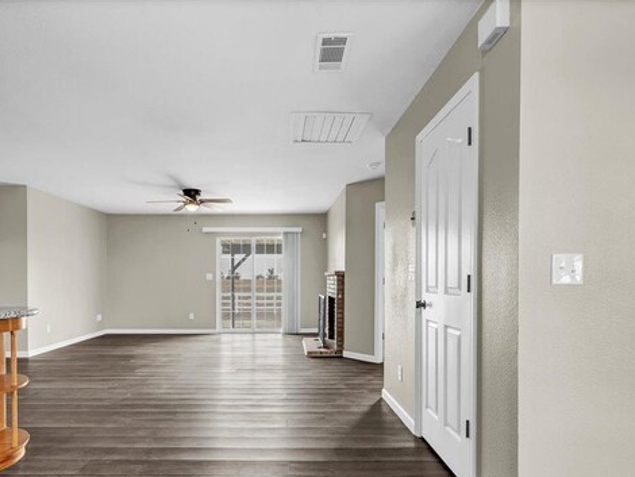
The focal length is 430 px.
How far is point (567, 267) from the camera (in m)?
1.780
